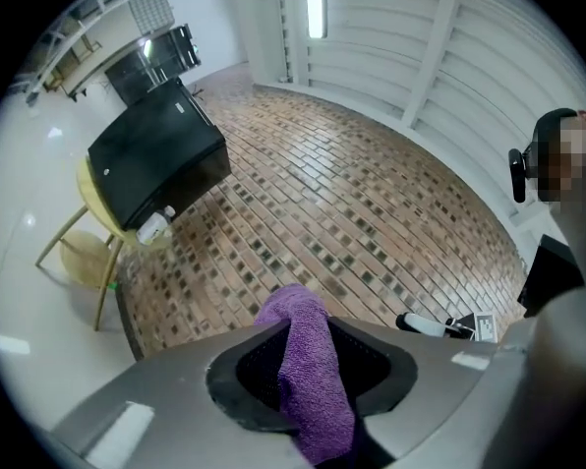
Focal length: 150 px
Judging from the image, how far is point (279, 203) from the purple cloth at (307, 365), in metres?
0.732 m
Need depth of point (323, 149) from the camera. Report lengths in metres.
0.892 m
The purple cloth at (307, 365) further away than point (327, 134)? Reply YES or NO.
NO
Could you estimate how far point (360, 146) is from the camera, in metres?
0.884 m
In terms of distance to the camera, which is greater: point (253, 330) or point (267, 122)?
point (267, 122)
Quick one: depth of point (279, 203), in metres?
0.758 m
